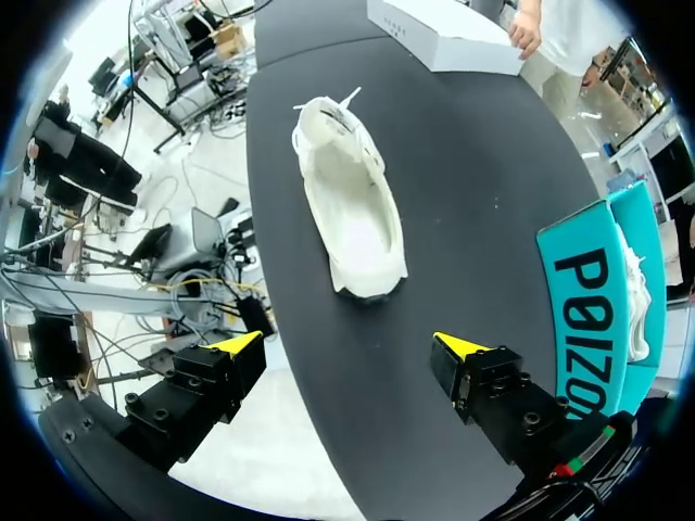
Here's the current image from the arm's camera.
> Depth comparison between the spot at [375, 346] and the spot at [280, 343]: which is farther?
The spot at [280, 343].
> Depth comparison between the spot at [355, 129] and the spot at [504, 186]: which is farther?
The spot at [504, 186].
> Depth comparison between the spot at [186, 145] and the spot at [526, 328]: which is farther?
The spot at [186, 145].
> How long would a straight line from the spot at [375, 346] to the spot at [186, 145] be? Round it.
~199 cm.
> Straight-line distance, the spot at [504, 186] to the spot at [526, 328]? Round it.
~22 cm.
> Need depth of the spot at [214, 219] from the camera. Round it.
~101 cm.
